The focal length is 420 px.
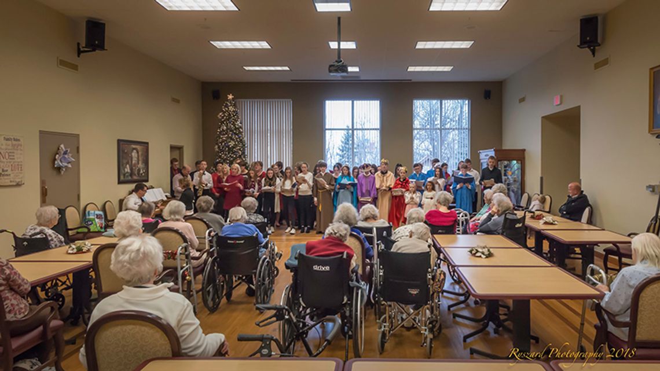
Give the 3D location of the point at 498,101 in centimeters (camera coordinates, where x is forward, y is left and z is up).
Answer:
(1338, -536, 266)

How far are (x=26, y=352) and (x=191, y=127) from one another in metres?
10.5

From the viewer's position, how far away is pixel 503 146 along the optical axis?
13.2m

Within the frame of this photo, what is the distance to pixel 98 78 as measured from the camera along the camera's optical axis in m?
8.31

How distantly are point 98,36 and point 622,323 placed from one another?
846 cm

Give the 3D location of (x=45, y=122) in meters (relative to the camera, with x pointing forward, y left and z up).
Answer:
(6.92, 4.67, 1.03)

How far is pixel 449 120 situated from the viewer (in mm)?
13484

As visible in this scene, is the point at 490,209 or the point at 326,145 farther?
the point at 326,145

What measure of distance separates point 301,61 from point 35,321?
8961 millimetres

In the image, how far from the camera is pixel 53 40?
7082mm

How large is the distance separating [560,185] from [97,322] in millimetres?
10916

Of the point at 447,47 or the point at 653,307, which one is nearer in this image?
the point at 653,307

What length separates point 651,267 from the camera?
9.18 ft

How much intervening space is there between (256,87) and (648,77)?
10294 millimetres

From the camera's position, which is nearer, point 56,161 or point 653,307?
point 653,307

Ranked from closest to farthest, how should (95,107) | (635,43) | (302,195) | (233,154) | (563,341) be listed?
(563,341) < (635,43) < (95,107) < (302,195) < (233,154)

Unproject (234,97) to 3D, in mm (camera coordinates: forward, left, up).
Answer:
(13445, 3055, 2806)

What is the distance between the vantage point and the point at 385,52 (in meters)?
9.87

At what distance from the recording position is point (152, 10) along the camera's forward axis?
7.06 meters

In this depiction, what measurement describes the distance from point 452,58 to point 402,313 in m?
7.82

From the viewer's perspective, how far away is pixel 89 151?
809cm

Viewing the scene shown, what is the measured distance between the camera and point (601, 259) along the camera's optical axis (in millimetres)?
7156

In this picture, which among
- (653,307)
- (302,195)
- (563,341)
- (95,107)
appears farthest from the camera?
(302,195)
